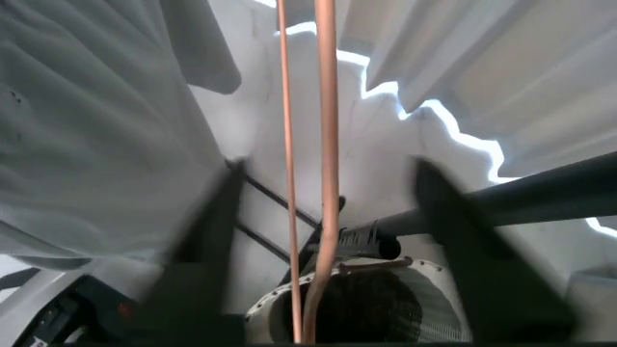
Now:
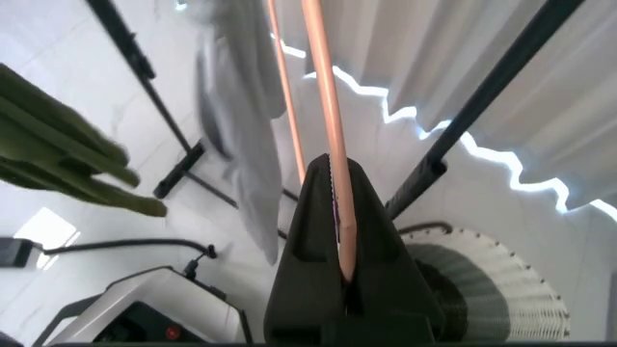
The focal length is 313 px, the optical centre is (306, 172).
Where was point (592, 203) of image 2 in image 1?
hidden
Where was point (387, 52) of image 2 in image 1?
[371, 15]
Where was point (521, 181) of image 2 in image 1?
[500, 174]
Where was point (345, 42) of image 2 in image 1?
out of view
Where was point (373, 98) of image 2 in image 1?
[352, 67]
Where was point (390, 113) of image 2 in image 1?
[369, 87]
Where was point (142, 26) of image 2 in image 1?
out of view
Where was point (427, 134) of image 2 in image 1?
[408, 115]
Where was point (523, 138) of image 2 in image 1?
[513, 129]
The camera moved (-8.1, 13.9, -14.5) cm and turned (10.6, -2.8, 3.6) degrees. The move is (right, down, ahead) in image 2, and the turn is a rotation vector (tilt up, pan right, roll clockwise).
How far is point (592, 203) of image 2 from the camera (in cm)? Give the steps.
Match in image 1: hidden, so can't triangulate
Estimated depth ≈ 127.7 cm
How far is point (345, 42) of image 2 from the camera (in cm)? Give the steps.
Match in image 1: out of view, so can't triangulate
Estimated depth ≈ 129.6 cm
